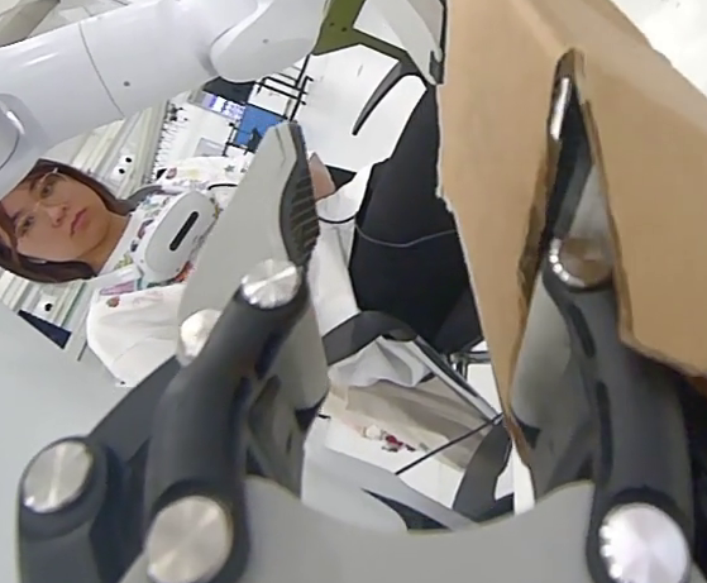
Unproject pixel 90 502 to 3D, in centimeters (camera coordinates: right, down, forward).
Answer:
(-2.8, 2.2, 7.8)

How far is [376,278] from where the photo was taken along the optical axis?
906mm

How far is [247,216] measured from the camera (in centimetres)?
10.2

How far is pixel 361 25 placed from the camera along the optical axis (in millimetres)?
1011

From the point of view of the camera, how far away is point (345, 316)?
929 mm

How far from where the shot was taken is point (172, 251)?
101.3cm

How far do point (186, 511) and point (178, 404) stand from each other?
13 millimetres

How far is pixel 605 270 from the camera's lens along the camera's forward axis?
84 mm

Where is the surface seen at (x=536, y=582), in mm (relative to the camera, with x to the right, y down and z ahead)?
(18, 28, 64)

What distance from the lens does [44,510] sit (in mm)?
78

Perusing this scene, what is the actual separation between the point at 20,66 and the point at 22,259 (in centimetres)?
55.5

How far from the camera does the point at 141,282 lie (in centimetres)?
101.3

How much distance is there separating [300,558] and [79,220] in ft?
3.385

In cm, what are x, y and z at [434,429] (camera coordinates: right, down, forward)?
(13.4, 21.7, 106.6)

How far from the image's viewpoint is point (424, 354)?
928mm

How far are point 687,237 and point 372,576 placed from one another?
58 mm

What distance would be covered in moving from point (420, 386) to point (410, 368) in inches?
2.53
